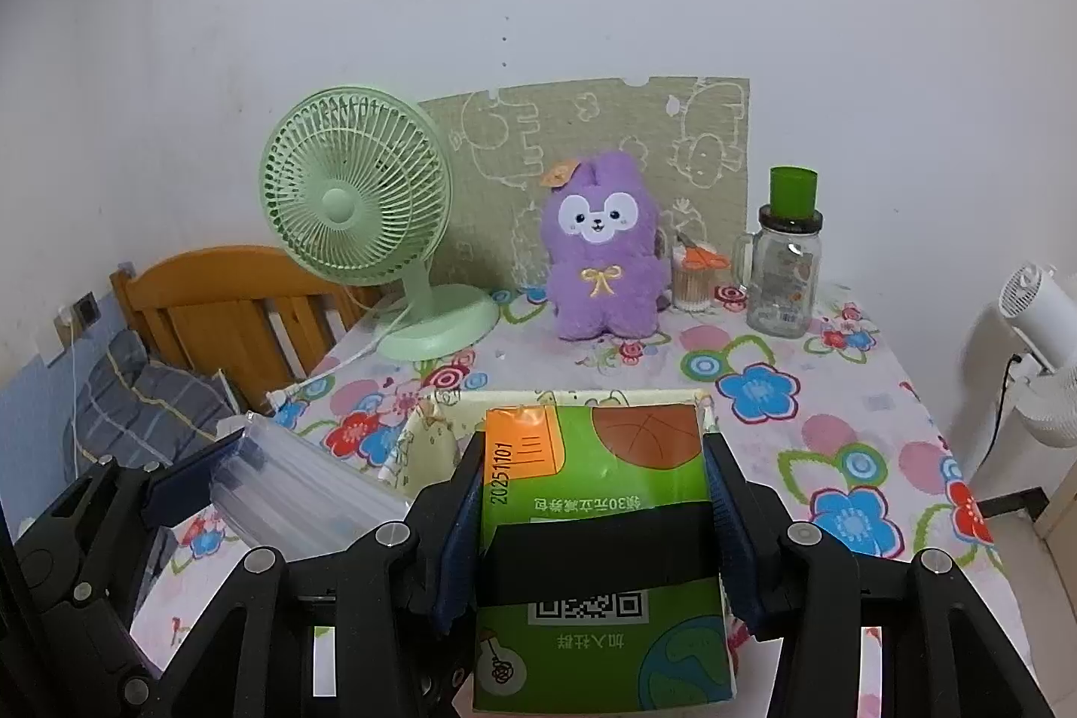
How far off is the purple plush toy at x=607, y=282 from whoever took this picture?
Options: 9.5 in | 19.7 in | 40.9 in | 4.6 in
19.7 in
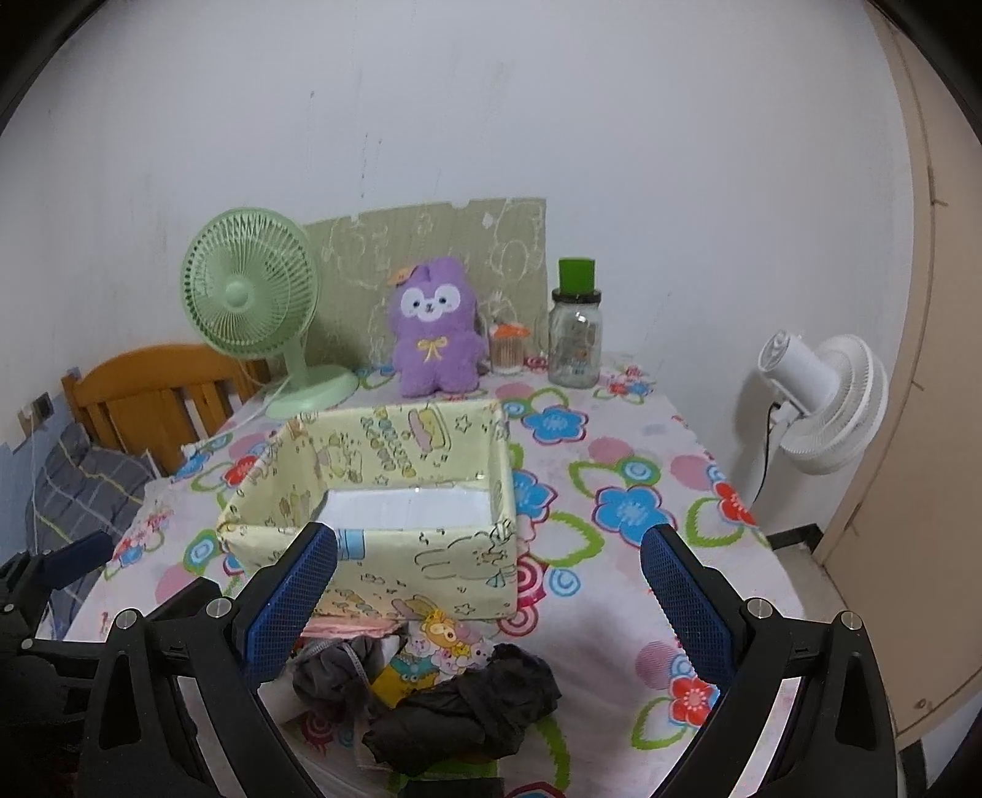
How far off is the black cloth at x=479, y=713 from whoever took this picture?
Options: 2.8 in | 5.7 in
5.7 in
